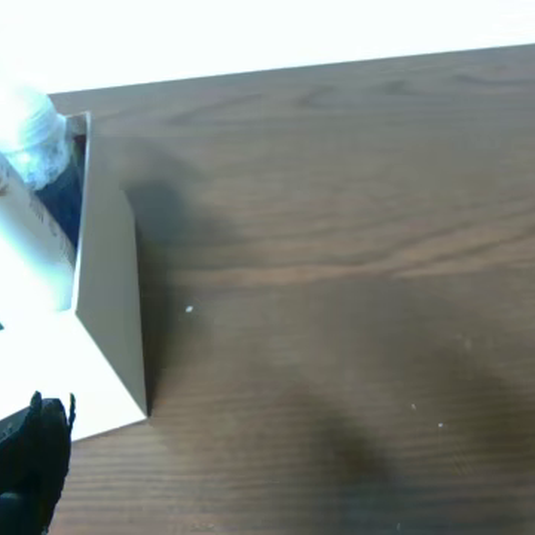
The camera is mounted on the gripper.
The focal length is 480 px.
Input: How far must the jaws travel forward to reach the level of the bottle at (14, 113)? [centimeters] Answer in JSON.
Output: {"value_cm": 19.2}
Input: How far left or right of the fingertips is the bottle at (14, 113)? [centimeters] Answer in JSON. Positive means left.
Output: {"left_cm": 15.6}
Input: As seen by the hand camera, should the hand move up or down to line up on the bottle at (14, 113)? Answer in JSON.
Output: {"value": "up"}
